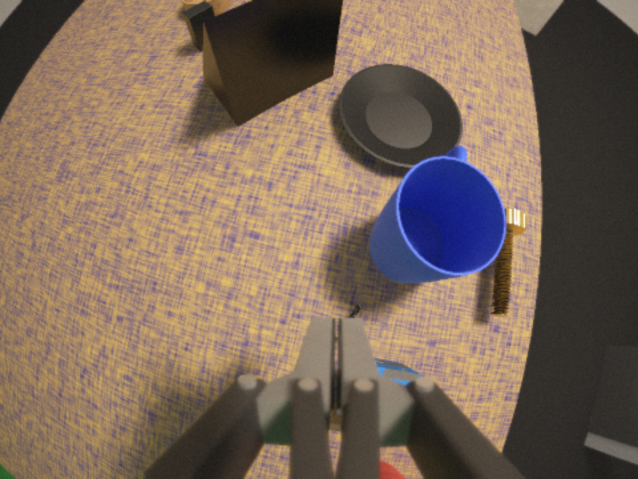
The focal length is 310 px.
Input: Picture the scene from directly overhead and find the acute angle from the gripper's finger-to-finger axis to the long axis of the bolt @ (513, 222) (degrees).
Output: 82
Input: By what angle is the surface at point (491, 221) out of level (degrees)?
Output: 90
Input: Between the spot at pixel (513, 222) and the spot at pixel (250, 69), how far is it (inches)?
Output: 11.3
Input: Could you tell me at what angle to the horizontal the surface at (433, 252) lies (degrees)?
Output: 0
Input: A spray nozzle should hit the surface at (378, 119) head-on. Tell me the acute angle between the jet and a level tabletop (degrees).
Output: 90
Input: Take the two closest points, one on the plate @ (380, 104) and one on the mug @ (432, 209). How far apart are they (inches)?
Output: 0.6
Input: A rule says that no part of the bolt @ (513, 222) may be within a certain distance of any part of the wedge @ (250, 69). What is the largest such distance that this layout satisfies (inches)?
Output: 9.2
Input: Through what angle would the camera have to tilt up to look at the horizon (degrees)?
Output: 78
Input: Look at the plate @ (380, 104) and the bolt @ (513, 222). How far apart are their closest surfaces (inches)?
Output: 2.7
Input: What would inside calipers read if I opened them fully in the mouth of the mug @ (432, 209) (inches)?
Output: 3.1
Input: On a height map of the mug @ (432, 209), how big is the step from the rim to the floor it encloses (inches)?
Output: 4.0
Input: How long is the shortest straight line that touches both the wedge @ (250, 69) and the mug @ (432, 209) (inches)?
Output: 6.5
